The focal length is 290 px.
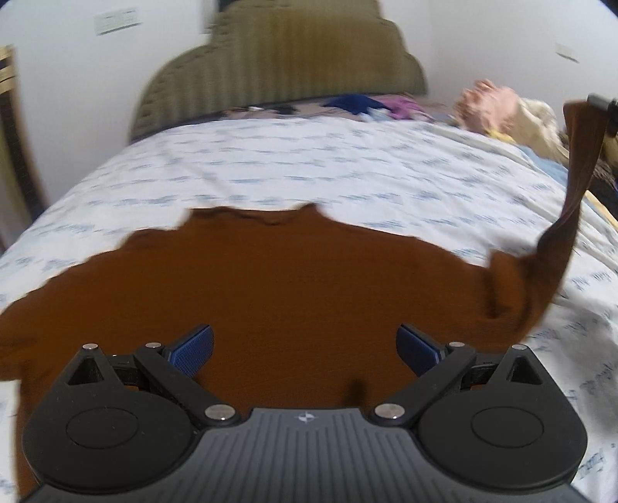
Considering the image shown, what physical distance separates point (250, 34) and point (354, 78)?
721 mm

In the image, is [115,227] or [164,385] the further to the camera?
[115,227]

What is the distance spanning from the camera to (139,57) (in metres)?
0.792

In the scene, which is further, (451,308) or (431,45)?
(431,45)

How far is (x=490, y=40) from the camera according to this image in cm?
129.5

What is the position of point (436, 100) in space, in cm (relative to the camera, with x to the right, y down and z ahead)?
(106.0, -127.5, 194.0)

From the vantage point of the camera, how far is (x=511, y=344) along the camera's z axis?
0.180 metres

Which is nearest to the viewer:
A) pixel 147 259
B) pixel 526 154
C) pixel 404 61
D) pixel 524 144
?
pixel 147 259

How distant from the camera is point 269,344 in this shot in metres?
0.199

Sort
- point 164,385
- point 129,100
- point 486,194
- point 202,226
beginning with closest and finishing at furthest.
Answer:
point 164,385, point 202,226, point 486,194, point 129,100

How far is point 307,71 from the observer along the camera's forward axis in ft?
4.130

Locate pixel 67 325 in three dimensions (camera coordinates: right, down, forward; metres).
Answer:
(-0.215, 0.061, 0.190)

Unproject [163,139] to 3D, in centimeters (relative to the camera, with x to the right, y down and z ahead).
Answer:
(-33.7, -27.9, 58.3)

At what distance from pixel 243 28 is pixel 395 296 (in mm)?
1301

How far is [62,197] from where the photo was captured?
1.453 feet

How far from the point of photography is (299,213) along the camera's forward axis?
32.9 cm

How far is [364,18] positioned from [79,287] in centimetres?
186.7

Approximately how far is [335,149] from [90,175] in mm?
569

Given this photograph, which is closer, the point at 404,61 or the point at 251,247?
the point at 251,247

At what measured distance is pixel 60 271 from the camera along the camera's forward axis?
0.817 feet

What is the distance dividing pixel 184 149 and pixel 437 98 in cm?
218.9

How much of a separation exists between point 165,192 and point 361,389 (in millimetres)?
368

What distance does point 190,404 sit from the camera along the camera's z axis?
62 mm
